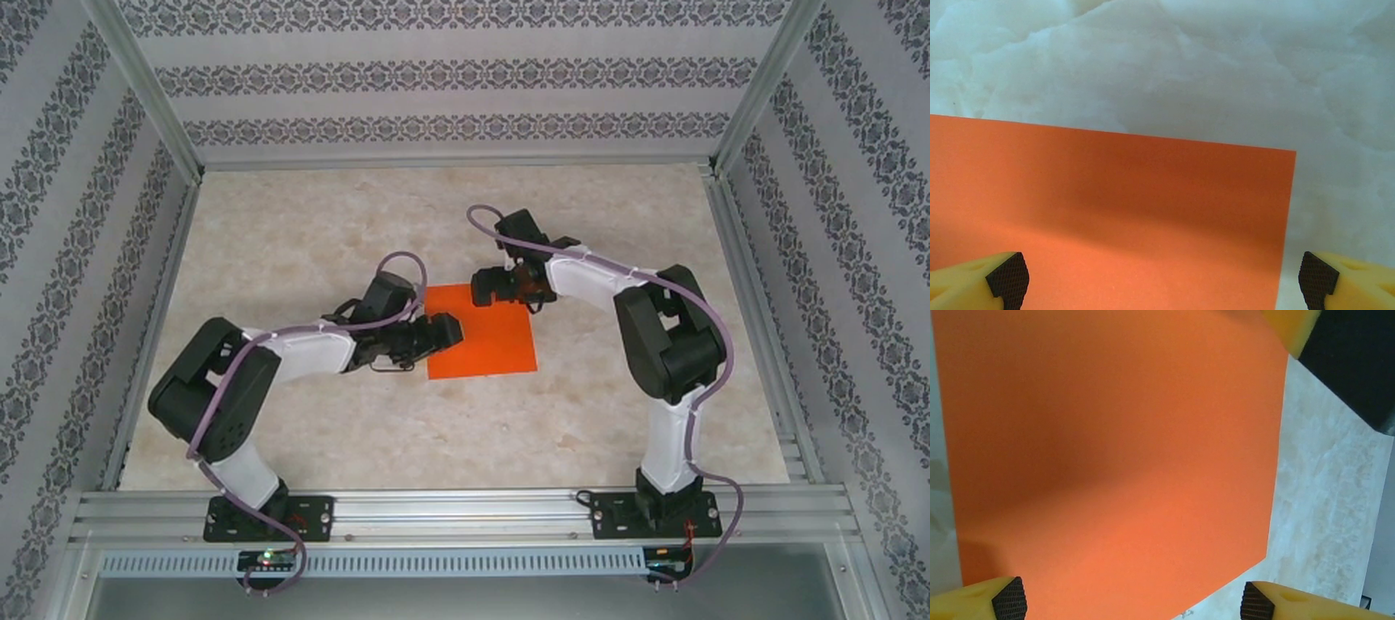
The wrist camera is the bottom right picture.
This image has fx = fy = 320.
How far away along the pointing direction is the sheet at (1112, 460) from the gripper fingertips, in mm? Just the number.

42

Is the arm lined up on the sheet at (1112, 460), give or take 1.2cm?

No

